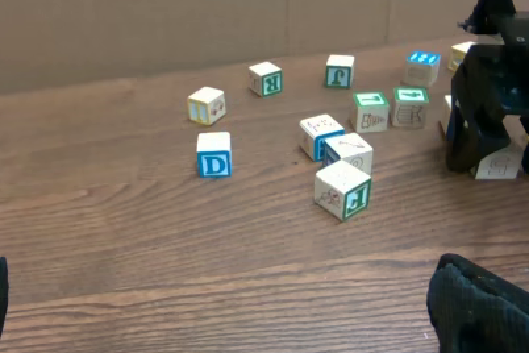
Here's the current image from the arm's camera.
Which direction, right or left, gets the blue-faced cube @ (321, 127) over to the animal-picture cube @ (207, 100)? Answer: Left
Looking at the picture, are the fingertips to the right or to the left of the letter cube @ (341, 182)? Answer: Left
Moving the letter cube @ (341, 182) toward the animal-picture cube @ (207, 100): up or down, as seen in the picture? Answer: Up
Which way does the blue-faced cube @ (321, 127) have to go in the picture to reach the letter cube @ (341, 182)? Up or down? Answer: Down
